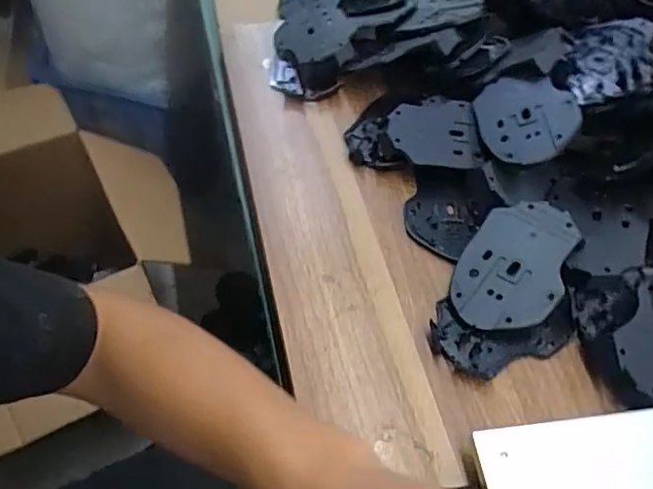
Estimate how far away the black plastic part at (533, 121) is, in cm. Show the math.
Edges: (475, 120), (582, 120)
Real span: about 8.9 cm
Apparent span = 582 - 475 = 107 px
Focal length: about 560 px
Distance = focal length * real span / apparent span = 560 * 8.9 / 107 = 46.6 cm
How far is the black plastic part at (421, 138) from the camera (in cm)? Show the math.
Edges: (343, 137), (479, 140)
Real span: about 12.0 cm
Apparent span = sqrt((479 - 343)^2 + (140 - 137)^2) = 136 px
Distance = focal length * real span / apparent span = 560 * 12.0 / 136 = 49.4 cm
